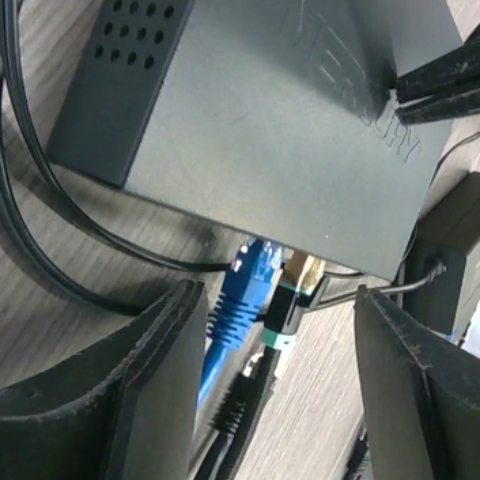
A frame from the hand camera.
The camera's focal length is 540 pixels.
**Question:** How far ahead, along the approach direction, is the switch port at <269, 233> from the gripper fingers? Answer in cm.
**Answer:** Roughly 0.6 cm.

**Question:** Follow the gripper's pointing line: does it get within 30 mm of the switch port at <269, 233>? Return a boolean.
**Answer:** True

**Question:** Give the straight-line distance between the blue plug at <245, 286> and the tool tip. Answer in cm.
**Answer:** 1.0 cm in a straight line.

